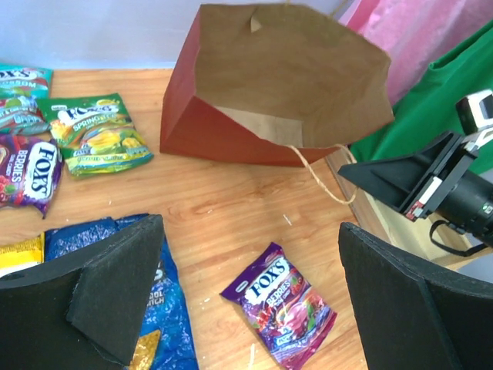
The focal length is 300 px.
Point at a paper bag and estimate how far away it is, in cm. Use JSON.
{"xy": [269, 77], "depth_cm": 53.5}
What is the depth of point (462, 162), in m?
0.290
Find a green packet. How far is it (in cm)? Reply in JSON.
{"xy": [98, 139], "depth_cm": 49.3}
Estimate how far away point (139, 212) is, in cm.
49.4
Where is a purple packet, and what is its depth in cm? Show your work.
Location: (291, 319)
Edge pixels: (248, 267), (316, 349)
Size in the image = √((316 − 248)² + (349 − 267)²) = 107 px
Physical size ≈ 17.0 cm
Depth = focal length × physical size ÷ size in the image = 300 × 17.0 ÷ 107 = 47.7 cm
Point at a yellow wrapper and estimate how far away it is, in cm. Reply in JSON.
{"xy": [25, 254], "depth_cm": 38.8}
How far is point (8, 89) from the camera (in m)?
0.484
